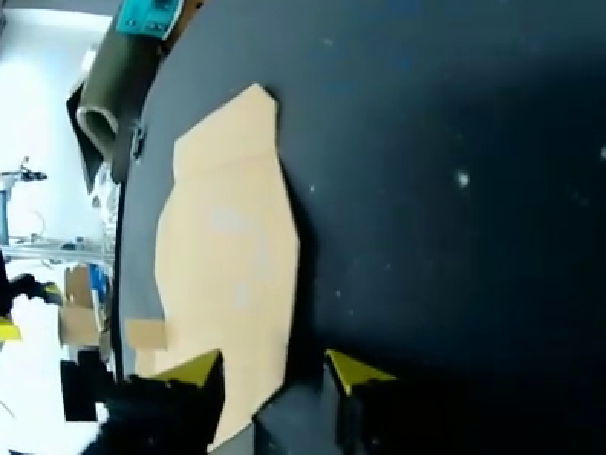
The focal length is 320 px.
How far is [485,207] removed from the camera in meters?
0.072

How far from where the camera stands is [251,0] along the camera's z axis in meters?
0.211

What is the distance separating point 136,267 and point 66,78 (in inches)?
125.31

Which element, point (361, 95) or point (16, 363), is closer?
point (361, 95)

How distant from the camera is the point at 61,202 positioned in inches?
94.28

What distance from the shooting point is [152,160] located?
46.5 cm

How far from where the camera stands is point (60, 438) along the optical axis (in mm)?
2009

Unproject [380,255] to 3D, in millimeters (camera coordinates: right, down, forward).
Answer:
(24, 9, 99)

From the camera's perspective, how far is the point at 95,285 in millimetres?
1503

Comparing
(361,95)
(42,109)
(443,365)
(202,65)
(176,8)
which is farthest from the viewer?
(42,109)

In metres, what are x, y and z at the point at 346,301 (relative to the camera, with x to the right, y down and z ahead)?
(0.015, 0.025, 0.108)

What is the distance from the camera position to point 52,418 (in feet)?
6.573

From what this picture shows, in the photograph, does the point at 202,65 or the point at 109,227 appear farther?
the point at 109,227

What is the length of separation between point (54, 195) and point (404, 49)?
326.8 cm

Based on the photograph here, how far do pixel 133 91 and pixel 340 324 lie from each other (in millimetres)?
2052

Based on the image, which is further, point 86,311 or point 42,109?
point 42,109

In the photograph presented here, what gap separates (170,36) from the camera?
5.086 feet

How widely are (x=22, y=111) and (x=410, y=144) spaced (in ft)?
11.675

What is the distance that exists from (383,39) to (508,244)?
0.084 meters

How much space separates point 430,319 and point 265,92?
0.465ft

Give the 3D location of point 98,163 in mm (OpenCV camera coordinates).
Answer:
(-1483, -480, 1972)

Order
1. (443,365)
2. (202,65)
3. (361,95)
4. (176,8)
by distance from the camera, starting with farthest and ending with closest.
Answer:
1. (176,8)
2. (202,65)
3. (361,95)
4. (443,365)

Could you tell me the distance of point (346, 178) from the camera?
114 millimetres
